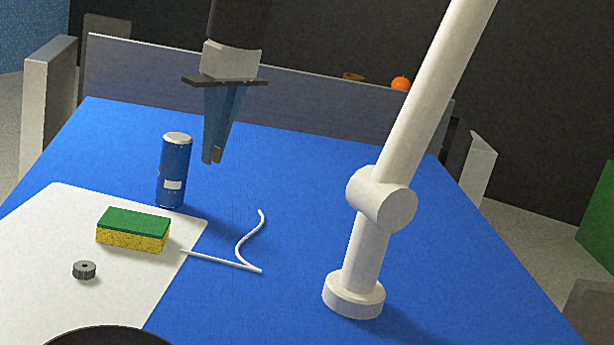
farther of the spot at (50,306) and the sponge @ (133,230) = The sponge @ (133,230).
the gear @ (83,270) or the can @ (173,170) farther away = The can.
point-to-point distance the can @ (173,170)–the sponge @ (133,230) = 0.170 meters.
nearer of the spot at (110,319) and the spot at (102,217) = The spot at (110,319).
